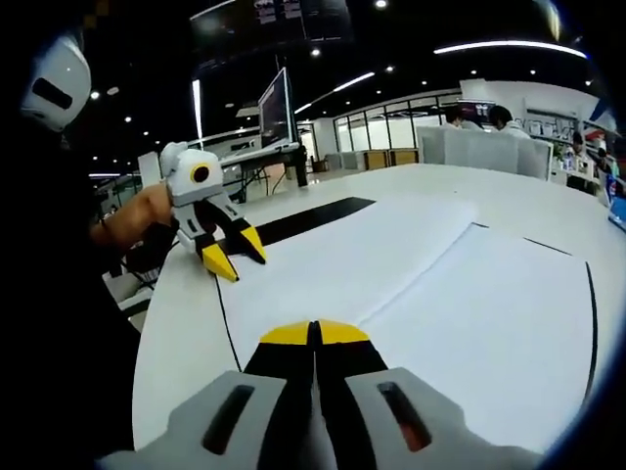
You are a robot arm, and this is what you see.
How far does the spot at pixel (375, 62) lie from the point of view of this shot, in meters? I'd estimate 2.975 meters.
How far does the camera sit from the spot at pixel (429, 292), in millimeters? About 140 millimeters from the camera.
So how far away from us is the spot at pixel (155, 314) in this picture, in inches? 6.3 inches, roughly.
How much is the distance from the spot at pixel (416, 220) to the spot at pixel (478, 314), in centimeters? About 19.2 centimeters, straight-line.
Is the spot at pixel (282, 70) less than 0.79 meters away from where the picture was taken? yes
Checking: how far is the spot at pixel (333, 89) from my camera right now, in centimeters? It's 417.6 centimeters away.
